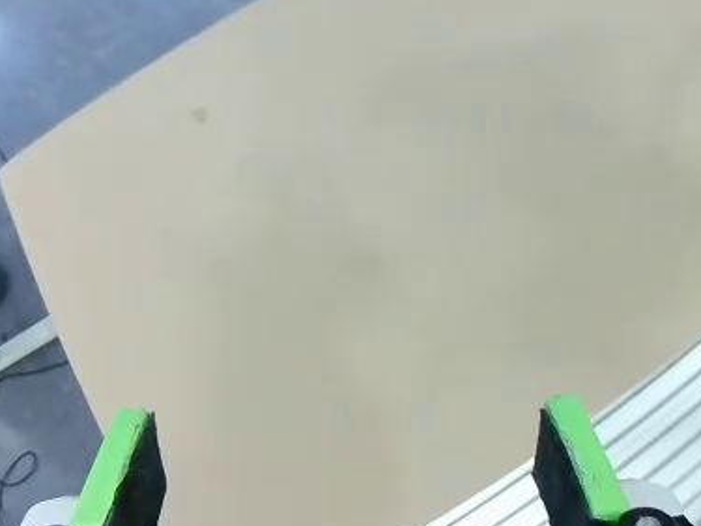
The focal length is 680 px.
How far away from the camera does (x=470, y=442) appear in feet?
2.036

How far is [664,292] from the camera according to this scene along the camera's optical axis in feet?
2.072

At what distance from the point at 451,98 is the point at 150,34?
141.9 centimetres

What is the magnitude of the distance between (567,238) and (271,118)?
1.116ft

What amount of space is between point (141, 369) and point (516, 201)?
423 mm

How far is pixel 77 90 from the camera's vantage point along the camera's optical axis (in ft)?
6.024

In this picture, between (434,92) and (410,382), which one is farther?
(434,92)

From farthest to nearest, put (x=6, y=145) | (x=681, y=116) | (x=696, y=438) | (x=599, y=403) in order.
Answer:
1. (x=6, y=145)
2. (x=696, y=438)
3. (x=681, y=116)
4. (x=599, y=403)

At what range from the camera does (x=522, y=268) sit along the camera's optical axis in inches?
25.87

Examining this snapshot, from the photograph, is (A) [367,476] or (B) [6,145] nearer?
(A) [367,476]

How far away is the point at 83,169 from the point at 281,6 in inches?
11.98

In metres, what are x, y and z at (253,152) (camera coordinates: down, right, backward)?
(-0.119, -0.105, -0.725)

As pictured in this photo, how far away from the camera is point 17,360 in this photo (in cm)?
164.5

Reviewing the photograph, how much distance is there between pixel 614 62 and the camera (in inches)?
27.56

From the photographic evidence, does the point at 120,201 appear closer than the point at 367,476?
No

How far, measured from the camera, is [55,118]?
5.978 feet

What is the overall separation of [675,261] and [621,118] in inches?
6.48

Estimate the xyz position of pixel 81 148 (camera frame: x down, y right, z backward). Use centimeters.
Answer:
(-13.3, -31.9, -75.5)

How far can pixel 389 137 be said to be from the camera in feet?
2.328

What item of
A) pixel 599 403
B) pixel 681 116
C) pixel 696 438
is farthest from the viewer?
pixel 696 438

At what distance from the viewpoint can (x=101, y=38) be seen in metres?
1.873

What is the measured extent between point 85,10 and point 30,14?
0.714 feet

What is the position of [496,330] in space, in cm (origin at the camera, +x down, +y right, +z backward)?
(6.6, 14.1, -64.5)
